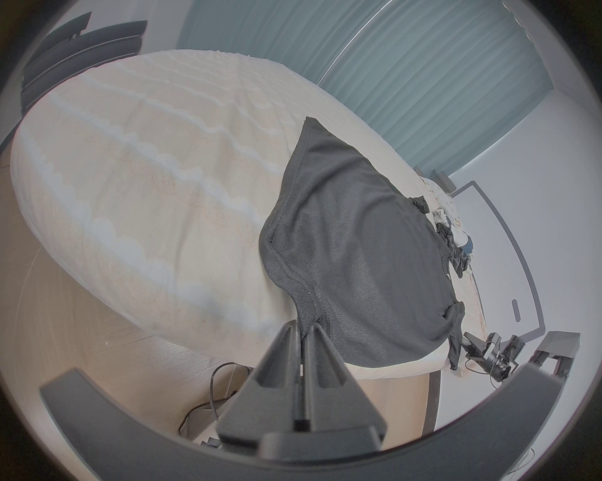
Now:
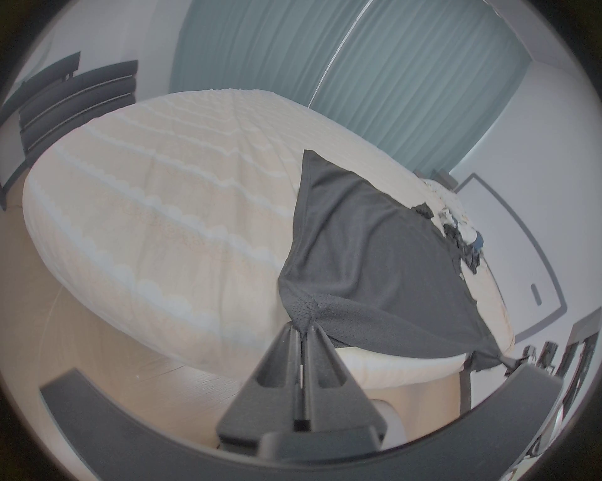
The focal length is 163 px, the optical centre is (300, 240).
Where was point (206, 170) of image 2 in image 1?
[194, 115]
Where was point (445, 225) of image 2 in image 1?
[438, 224]
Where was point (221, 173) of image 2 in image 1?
[210, 120]
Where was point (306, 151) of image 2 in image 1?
[308, 118]
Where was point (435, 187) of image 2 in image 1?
[432, 187]
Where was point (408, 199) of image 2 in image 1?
[406, 190]
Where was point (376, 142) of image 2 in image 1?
[381, 132]
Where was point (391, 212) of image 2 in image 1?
[388, 196]
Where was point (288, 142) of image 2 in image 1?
[290, 107]
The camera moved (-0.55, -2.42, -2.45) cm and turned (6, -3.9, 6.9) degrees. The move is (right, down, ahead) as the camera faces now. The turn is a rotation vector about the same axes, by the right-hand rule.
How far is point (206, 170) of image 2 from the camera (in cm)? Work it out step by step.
Match in image 1: (194, 115)
Lens distortion: too large to triangulate
Depth ~ 19.3 cm
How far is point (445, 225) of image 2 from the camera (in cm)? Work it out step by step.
Match in image 1: (438, 224)
Lens distortion: too large to triangulate
Depth ~ 59.8 cm
